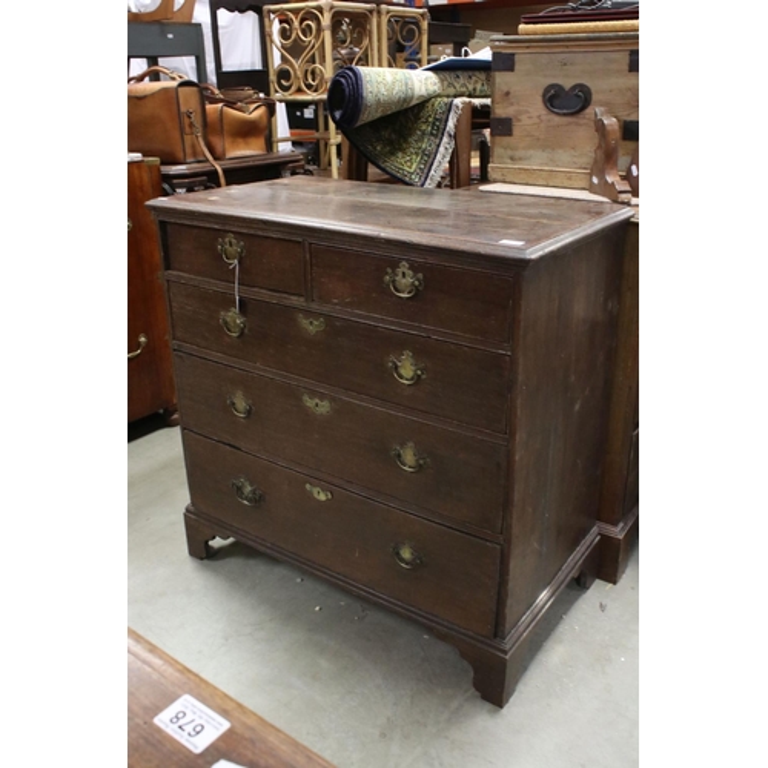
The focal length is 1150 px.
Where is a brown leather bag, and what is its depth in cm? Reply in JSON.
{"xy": [168, 119], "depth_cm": 357.6}
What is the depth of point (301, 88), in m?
4.620
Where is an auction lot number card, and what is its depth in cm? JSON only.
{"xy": [192, 722], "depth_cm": 175.3}
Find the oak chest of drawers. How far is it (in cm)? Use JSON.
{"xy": [400, 393], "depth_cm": 238.9}
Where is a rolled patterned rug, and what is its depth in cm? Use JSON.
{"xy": [404, 115], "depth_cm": 308.8}
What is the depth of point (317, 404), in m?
2.550
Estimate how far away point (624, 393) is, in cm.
275.0
